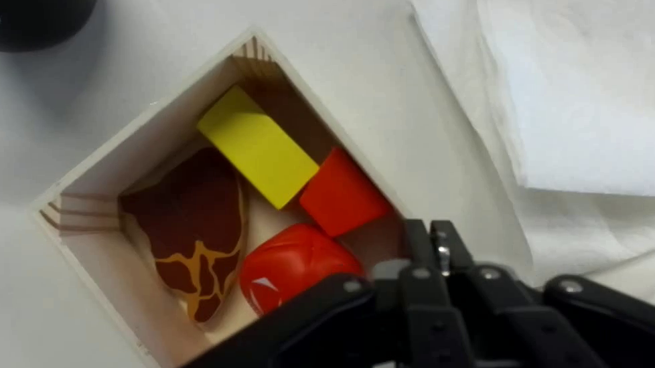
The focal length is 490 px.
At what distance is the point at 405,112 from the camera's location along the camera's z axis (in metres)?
0.269

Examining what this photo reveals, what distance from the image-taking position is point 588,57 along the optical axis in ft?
0.826

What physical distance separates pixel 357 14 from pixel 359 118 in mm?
58

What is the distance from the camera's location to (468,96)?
25.4 centimetres

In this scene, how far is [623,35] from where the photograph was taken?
251 mm

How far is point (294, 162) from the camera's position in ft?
0.788

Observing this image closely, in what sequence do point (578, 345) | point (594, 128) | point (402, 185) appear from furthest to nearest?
1. point (402, 185)
2. point (594, 128)
3. point (578, 345)

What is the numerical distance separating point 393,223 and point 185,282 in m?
0.115

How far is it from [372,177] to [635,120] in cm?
13.8

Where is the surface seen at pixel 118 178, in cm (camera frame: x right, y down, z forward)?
(-10.5, -0.2, 24.8)

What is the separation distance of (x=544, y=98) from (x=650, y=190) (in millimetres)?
64

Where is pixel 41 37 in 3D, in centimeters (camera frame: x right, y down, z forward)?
(-14.3, -7.3, 25.1)

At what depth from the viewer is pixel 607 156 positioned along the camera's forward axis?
225mm

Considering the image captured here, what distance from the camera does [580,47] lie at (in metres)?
0.253

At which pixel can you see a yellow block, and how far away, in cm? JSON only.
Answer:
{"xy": [258, 146], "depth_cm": 24.2}

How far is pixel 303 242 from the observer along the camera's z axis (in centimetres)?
22.2

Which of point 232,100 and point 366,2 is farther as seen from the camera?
point 366,2

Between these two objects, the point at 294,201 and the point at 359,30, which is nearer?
the point at 294,201
